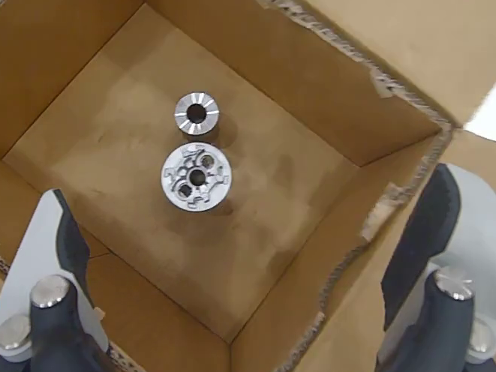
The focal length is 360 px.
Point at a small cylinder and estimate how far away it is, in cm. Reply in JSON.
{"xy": [196, 111], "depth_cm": 32.4}
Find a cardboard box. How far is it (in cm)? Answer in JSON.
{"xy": [9, 6], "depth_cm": 25.0}
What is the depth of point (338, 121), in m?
0.315
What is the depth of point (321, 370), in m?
0.188
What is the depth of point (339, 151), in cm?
36.2
